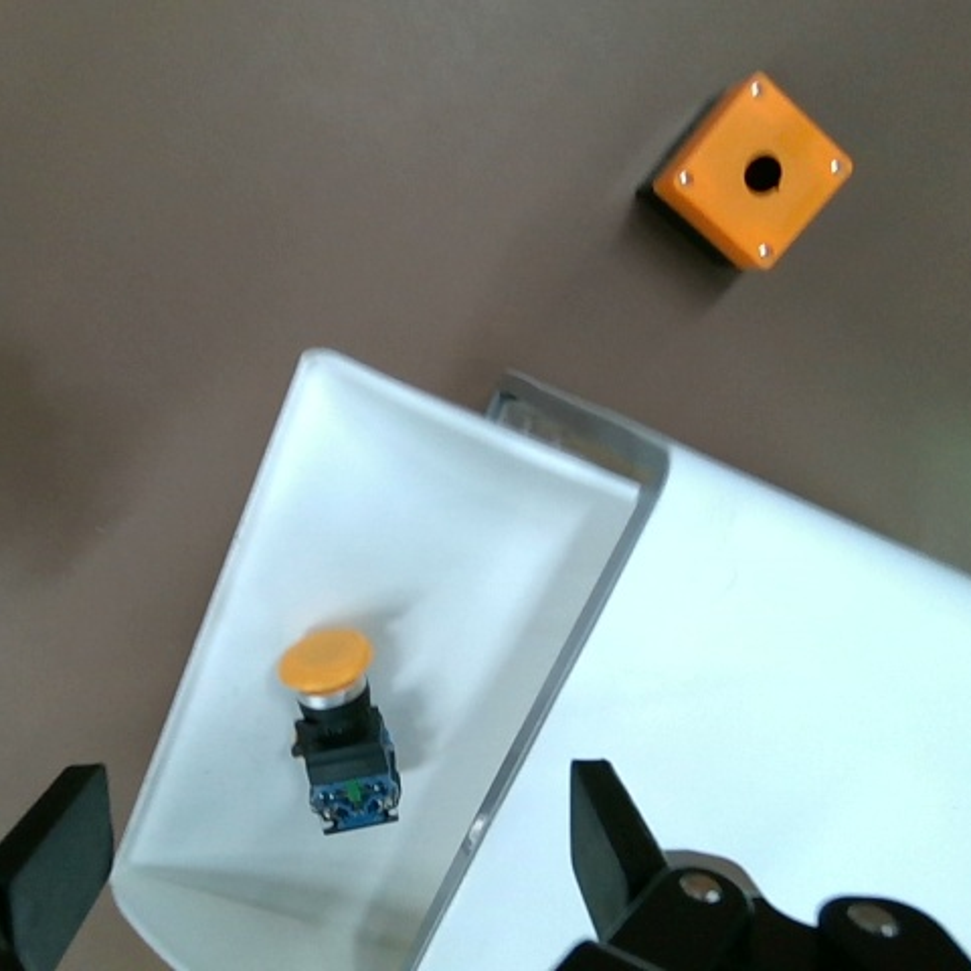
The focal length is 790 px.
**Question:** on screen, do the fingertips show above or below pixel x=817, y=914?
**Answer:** Above

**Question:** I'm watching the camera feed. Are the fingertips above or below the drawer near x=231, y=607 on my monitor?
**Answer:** Below

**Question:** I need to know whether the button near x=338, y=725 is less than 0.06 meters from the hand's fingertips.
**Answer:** No

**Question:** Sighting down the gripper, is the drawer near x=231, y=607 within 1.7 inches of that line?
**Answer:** No

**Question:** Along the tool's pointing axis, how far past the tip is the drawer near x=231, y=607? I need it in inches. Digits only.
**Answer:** 6.7

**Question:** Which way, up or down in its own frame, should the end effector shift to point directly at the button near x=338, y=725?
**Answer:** down

